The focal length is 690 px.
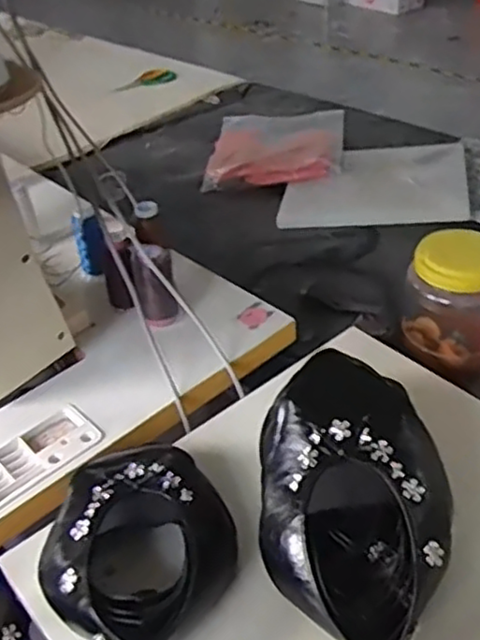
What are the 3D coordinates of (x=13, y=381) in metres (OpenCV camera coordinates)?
(-0.276, 0.075, 0.839)

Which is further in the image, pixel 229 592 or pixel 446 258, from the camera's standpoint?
pixel 446 258

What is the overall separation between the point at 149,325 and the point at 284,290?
0.811 ft

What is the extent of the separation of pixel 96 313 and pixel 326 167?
2.032 feet

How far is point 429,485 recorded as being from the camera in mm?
652

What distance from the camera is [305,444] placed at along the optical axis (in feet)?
2.147

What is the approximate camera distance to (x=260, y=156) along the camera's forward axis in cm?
144.0

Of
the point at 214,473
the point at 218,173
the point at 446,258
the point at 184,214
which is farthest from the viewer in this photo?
the point at 218,173

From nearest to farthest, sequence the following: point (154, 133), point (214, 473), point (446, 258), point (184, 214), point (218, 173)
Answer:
point (214, 473)
point (446, 258)
point (184, 214)
point (218, 173)
point (154, 133)

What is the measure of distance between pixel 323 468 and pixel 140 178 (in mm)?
919

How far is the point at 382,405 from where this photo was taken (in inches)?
26.32

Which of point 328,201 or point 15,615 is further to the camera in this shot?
point 328,201

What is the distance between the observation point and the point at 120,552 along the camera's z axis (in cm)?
66.9

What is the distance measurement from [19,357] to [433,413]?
1.624 ft

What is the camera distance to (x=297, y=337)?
960mm

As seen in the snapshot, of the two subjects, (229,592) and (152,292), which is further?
(152,292)

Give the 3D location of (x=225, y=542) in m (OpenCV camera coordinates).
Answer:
(-0.015, 0.218, 0.674)

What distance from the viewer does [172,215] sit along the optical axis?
1.222 meters

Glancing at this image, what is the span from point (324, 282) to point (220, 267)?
0.550 feet

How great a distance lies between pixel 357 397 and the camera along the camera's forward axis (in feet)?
2.191

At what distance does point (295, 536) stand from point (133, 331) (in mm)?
396

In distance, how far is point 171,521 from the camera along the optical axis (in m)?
0.672

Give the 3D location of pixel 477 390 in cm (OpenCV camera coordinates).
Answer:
(32.7, 9.7, 94.5)
